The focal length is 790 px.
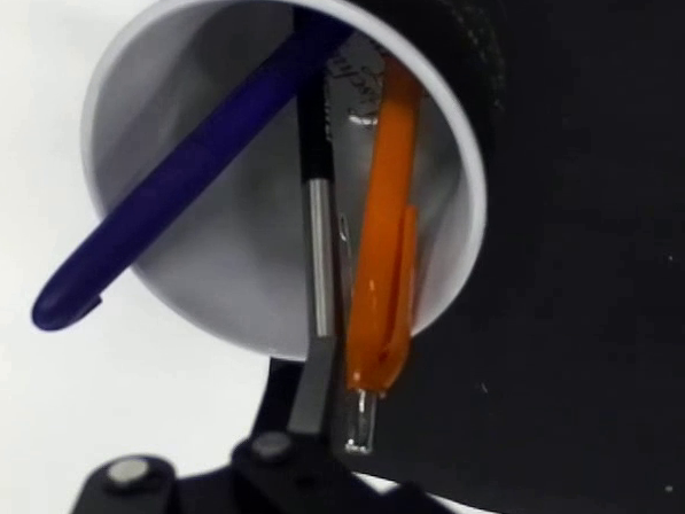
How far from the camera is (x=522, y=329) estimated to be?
11.43 inches

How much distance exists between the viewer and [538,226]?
267mm

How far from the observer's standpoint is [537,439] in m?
0.316

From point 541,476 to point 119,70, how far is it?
9.68 inches

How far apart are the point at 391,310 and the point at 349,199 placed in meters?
0.082

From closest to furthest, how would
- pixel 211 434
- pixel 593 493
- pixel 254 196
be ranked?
1. pixel 254 196
2. pixel 593 493
3. pixel 211 434

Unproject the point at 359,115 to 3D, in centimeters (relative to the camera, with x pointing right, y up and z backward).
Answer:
(0.6, 4.5, -25.3)

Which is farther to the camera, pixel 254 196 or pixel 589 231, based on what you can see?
pixel 589 231

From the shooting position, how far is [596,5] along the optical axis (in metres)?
0.225

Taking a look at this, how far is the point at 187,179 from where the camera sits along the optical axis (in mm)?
177

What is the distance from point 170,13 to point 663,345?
0.694 feet

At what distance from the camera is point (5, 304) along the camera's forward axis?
0.350m

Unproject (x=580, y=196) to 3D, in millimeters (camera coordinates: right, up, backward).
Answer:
(79, 20, -257)

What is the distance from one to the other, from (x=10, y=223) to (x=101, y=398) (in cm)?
9.3

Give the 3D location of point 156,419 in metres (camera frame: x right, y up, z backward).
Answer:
(-0.084, -0.075, -0.367)

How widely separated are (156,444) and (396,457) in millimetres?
116

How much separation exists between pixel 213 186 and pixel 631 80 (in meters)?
0.129

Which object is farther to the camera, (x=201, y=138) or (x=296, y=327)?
(x=296, y=327)

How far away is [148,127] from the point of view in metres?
0.195

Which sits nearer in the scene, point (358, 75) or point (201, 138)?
point (201, 138)

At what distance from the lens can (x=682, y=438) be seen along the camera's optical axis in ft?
0.981

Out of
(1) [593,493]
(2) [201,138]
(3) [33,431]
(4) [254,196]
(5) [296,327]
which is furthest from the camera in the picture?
(3) [33,431]

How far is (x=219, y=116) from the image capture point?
0.610 feet
